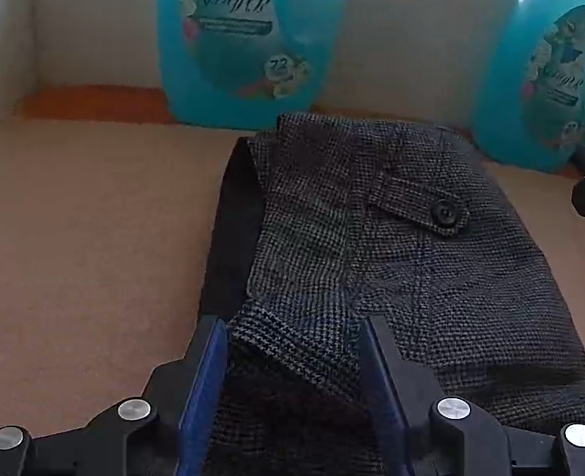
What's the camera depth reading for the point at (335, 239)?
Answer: 23.7 cm.
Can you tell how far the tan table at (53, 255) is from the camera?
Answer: 23.7 cm.
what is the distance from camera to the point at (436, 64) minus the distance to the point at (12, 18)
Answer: 11.9 cm.
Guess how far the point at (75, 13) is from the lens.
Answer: 36.5 cm.
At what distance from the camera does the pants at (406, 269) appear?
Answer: 23.1 cm.
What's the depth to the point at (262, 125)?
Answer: 39.4 cm.
